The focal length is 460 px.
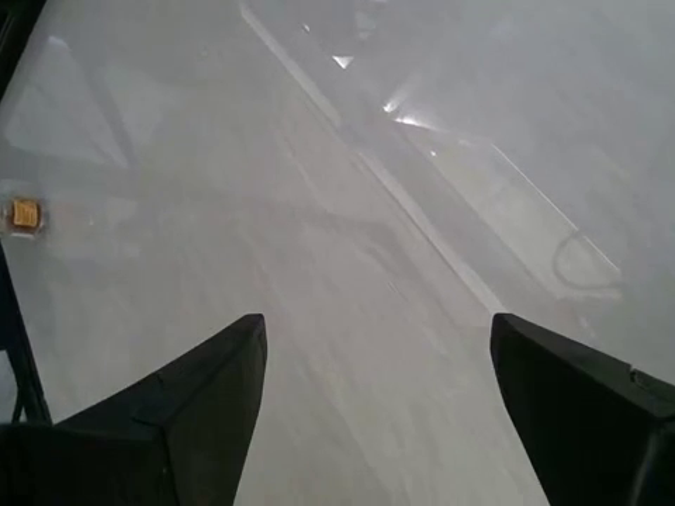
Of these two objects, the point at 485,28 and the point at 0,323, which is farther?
the point at 0,323

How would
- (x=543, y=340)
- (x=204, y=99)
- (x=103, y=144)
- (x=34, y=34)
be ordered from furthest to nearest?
1. (x=34, y=34)
2. (x=103, y=144)
3. (x=204, y=99)
4. (x=543, y=340)

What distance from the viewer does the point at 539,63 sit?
0.634 feet

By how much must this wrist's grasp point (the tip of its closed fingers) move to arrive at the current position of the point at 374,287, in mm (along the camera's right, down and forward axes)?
(8, -1, 123)

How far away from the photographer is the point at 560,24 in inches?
7.46

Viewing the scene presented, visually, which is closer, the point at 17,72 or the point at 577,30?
the point at 577,30

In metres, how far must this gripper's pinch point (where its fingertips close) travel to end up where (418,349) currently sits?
0.115

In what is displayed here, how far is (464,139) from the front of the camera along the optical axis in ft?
0.689

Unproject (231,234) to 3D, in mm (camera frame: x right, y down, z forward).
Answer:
(-68, -12, 294)

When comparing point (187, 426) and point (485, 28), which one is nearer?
point (187, 426)

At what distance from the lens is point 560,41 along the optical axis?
0.621 feet

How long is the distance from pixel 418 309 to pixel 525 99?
0.345 ft

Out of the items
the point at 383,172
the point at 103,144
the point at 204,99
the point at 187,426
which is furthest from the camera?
the point at 103,144

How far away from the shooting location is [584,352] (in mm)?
82

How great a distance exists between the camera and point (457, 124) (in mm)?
212

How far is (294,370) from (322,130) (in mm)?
137

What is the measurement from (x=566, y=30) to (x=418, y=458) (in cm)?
20.0

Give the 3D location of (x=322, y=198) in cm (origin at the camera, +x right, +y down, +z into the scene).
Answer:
(-0.8, -3.0, 25.4)

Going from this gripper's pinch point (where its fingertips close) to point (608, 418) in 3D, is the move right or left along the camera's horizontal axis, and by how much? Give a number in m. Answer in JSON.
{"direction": "right", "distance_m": 0.029}

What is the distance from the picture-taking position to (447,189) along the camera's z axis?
0.213m

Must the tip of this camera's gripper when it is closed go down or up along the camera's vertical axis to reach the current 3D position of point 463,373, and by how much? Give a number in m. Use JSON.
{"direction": "down", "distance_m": 0.035}

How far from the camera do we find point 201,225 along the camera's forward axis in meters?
0.311

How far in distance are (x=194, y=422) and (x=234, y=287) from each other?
227mm

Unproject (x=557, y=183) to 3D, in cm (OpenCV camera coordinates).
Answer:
(9.0, -2.9, 18.7)

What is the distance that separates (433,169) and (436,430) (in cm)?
12.2

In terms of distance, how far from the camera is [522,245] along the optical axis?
0.193 metres
